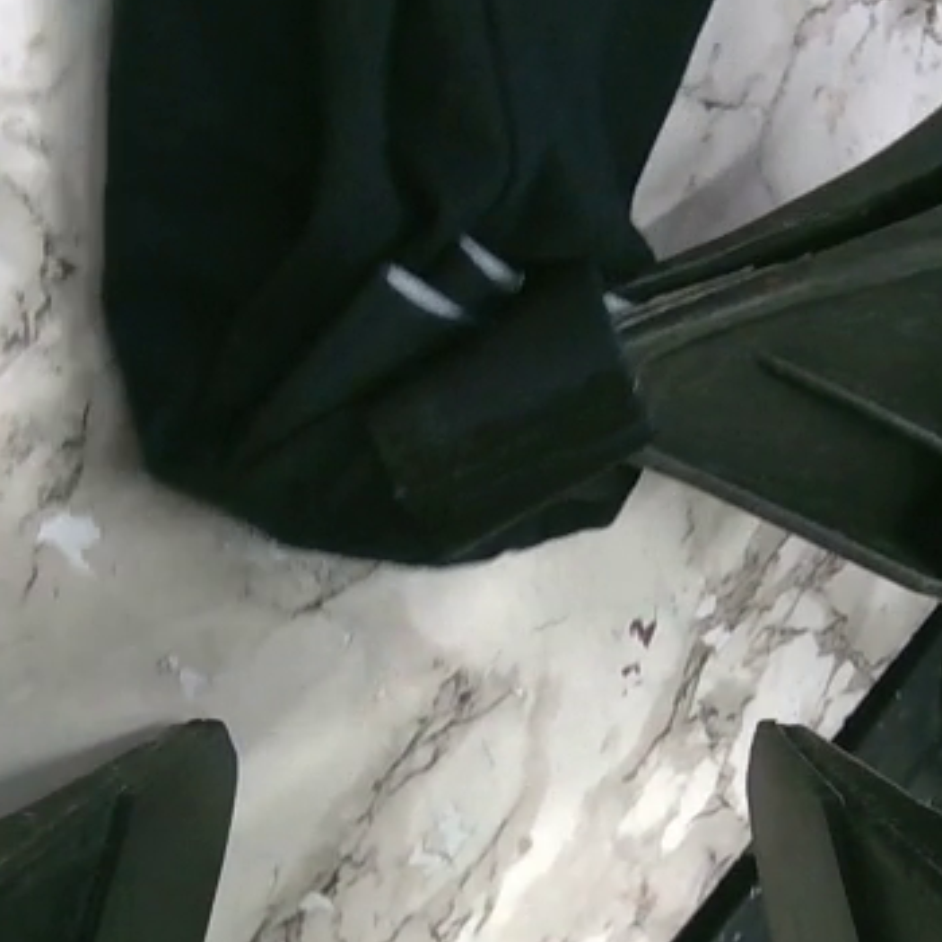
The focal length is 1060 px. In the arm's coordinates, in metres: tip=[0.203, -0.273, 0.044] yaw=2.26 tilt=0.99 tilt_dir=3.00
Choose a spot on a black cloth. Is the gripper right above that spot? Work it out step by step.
Black cloth: pixel (343, 133)
Spot straight below the gripper: (334, 695)
Error right in the picture: about -0.015 m
Error up in the picture: about 0.080 m
Picture right, in the arm's axes = (cos(yaw), sin(yaw)) = (cos(2.26), sin(2.26)) = (-0.636, 0.772)
Picture up, in the arm's axes = (-sin(yaw), cos(yaw)) = (-0.772, -0.636)
Move = error right * picture right + error up * picture up = -0.015 * (-0.636, 0.772) + 0.080 * (-0.772, -0.636) = (-0.052, -0.062) m
Target = tip + move = (0.203, -0.273) + (-0.052, -0.062) = (0.151, -0.335) m
Length of the move = sqrt((-0.052)^2 + (-0.062)^2) = 0.081 m
Lined up (within 0.02 m)? 0.081 >= 0.02, so no
